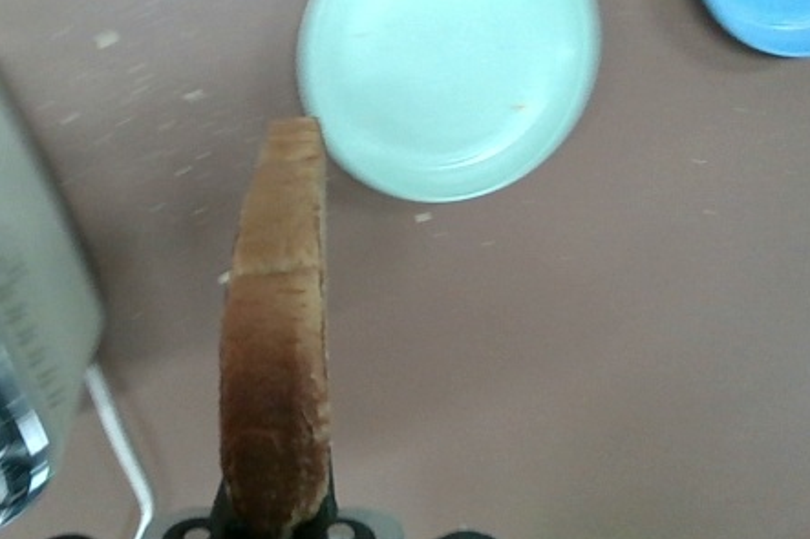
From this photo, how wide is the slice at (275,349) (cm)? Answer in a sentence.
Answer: I'd put it at 1.9 cm.
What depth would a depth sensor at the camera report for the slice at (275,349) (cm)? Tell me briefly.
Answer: Looks like 12.4 cm.
